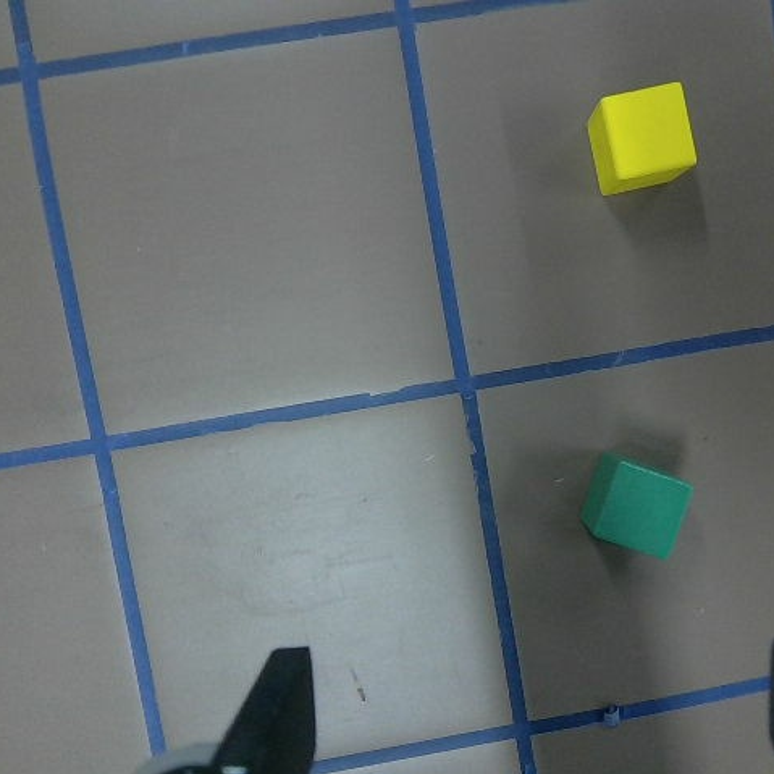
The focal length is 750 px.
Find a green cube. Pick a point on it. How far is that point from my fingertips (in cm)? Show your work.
Where the fingertips would meet: at (535, 659), depth ≈ 16.0 cm
Green cube: at (637, 504), depth ≈ 44.9 cm
Ahead = object depth − fingertip depth = 44.9 − 16.0 = 28.9 cm
Right of the fingertips ≈ 8.3 cm
Down from the fingertips ≈ 1.1 cm
Straight-line distance = √(ahead² + right² + down²) = √(28.9² + 8.3² + 1.1²) = 30.1 cm
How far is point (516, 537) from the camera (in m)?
0.499
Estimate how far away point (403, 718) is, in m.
0.501
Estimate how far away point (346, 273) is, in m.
0.484
